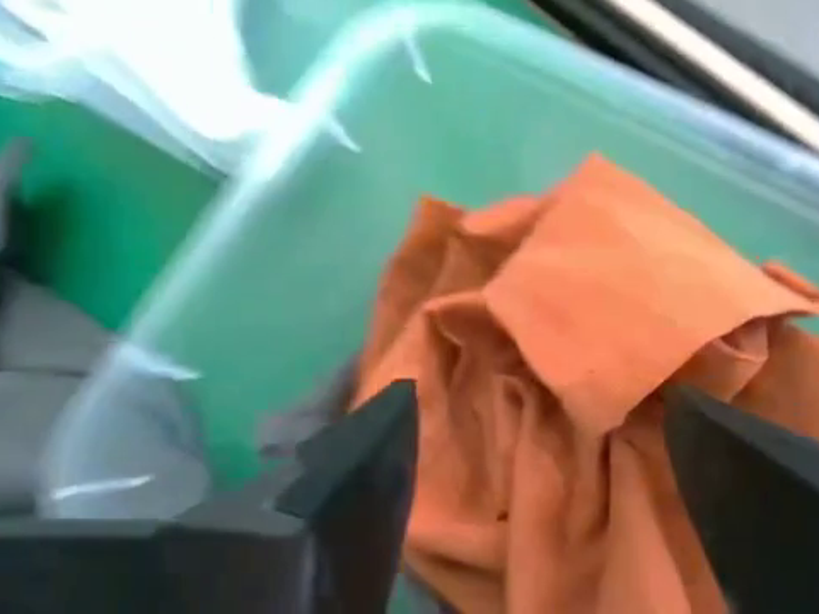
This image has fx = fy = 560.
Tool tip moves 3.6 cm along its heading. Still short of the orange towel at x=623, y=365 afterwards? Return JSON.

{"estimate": false}

